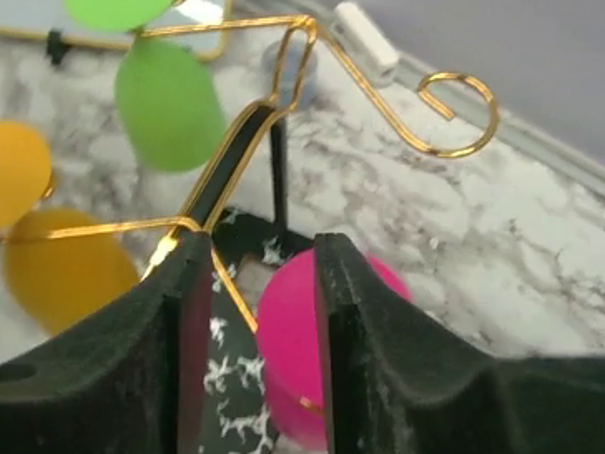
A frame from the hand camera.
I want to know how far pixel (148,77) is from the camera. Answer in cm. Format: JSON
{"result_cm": 45.4}
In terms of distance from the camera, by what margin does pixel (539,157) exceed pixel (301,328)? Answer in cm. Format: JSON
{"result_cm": 37.9}
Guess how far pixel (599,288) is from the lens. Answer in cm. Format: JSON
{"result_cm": 63.0}
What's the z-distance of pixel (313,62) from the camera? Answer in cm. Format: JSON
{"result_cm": 67.7}
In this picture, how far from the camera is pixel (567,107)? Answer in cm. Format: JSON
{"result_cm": 66.4}
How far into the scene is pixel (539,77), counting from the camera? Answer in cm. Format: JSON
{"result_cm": 65.4}
